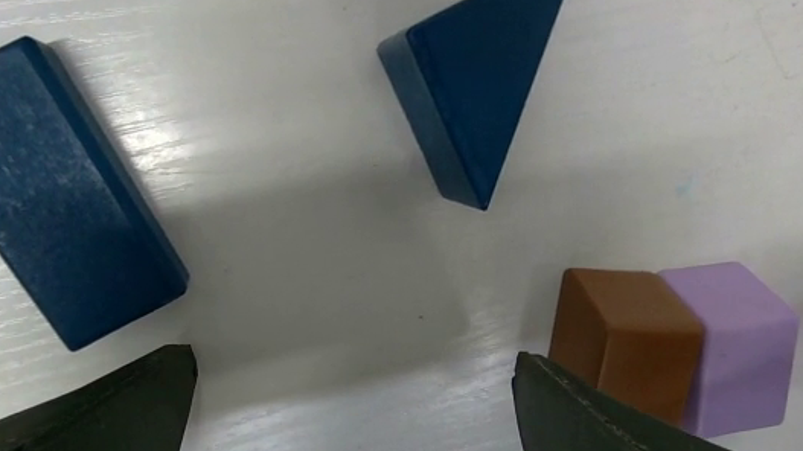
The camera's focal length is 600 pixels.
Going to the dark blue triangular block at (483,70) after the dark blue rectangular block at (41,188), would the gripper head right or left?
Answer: right
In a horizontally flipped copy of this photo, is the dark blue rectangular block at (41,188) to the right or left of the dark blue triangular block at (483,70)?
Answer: right
